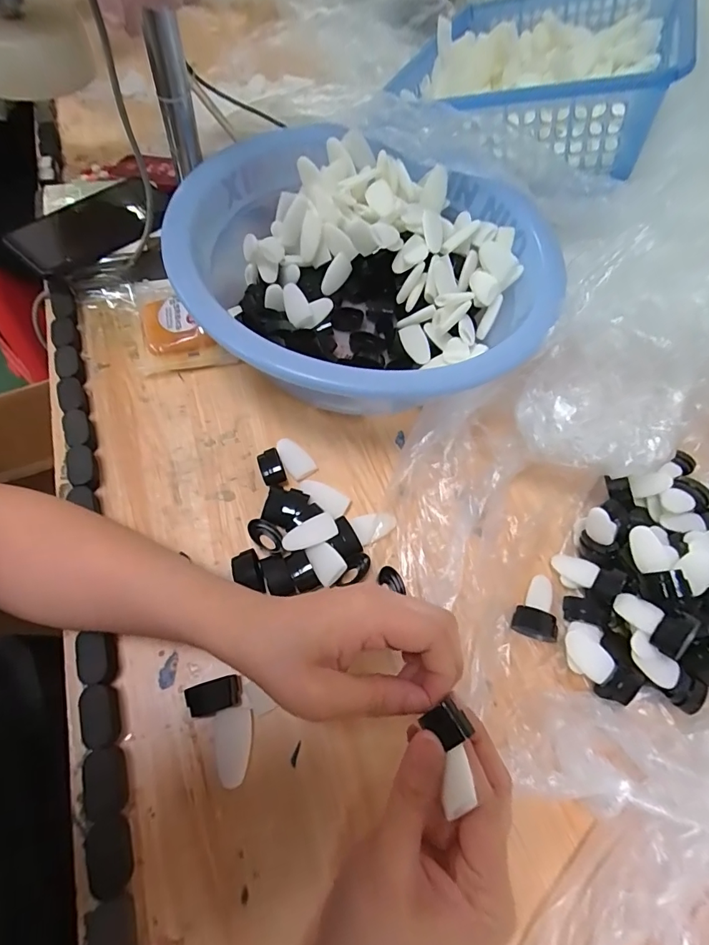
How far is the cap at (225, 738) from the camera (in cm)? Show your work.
Opposite edges: (203, 682), (240, 785)
Real span: about 7.3 cm
Span in pixels = sqrt((240 - 203)^2 + (785 - 682)^2) = 109 px
Focal length: about 440 px
Depth = focal length * real span / span in pixels = 440 * 7.3 / 109 = 29.5 cm
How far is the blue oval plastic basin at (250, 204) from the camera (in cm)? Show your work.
Opposite edges: (165, 270), (565, 270)
Real span: about 38.4 cm
Span in pixels = 565 - 165 = 400 px
Depth = focal length * real span / span in pixels = 440 * 38.4 / 400 = 42.2 cm
